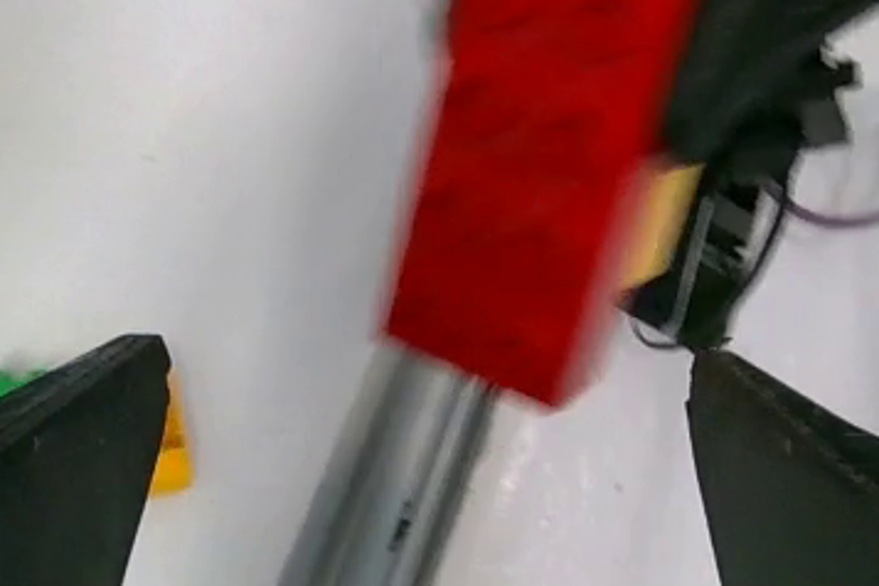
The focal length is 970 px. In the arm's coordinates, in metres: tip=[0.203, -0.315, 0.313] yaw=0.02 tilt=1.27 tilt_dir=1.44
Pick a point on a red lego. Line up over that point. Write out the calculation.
Red lego: pixel (567, 38)
Going straight down, the gripper lands at: (421, 365)
Error right in the image ≈ 0.005 m
Error up in the image ≈ 0.037 m
Image right, in the arm's axes = (cos(yaw), sin(yaw)) = (cos(0.02), sin(0.02)) = (1.000, 0.020)
Image up, in the arm's axes = (-sin(yaw), cos(yaw)) = (-0.020, 1.000)
Move = error right × image right + error up × image up = 0.005 × (1.000, 0.020) + 0.037 × (-0.020, 1.000) = (0.004, 0.037) m
Target = tip + move = (0.203, -0.315) + (0.004, 0.037) = (0.207, -0.278) m
Distance to move = √(0.004² + 0.037²) = 0.037 m
Lined up already (within 0.02 m)? 0.037 ≥ 0.02, so no
